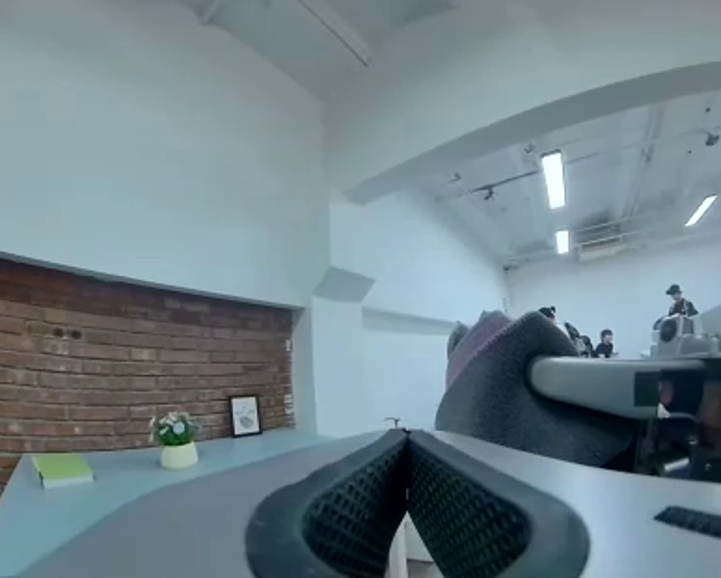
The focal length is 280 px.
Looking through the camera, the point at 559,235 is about 4099 millimetres away.
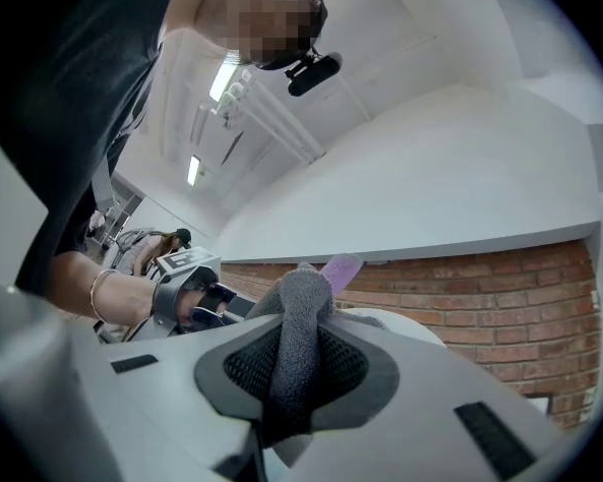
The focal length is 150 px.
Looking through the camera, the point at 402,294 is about 558 millimetres away.
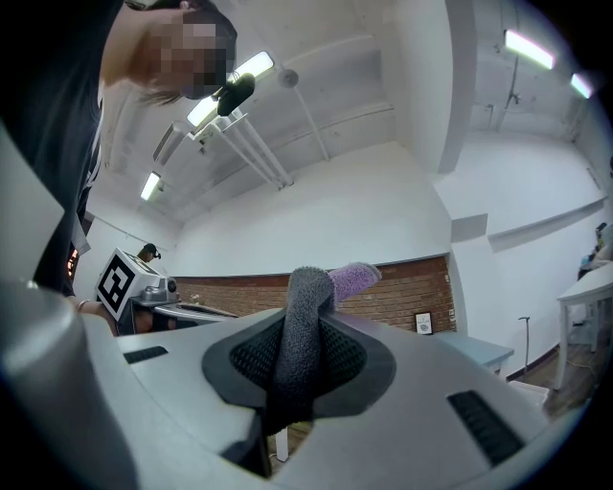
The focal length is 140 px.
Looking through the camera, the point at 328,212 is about 1677 millimetres away.
